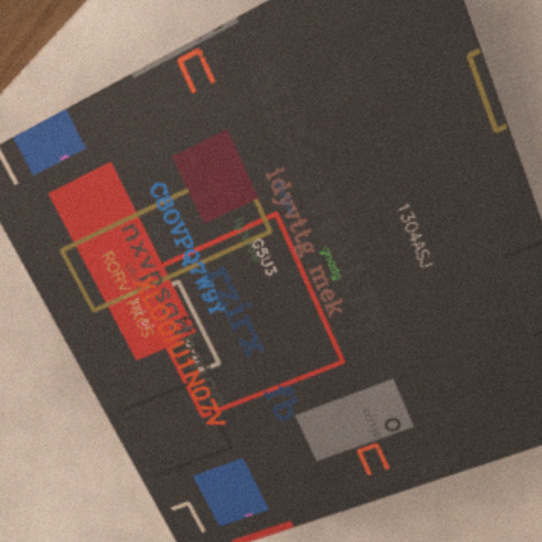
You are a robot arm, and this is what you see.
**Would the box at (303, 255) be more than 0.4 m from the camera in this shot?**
no

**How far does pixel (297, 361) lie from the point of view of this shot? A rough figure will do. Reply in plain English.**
In camera coordinates, pixel (297, 361) has a depth of 0.29 m.

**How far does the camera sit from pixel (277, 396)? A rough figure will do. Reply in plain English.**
The camera depth at pixel (277, 396) is 0.29 m.

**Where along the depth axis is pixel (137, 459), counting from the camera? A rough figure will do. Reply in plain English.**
In camera coordinates, pixel (137, 459) has a depth of 0.31 m.

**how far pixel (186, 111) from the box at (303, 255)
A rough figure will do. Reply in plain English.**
The direct distance between pixel (186, 111) and the box at (303, 255) works out to 0.07 m.

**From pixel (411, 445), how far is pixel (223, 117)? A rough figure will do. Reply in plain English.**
distance from pixel (411, 445) to pixel (223, 117) is roughly 0.16 m

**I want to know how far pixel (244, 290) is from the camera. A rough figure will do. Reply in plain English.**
From the lens, pixel (244, 290) is about 0.28 m away.

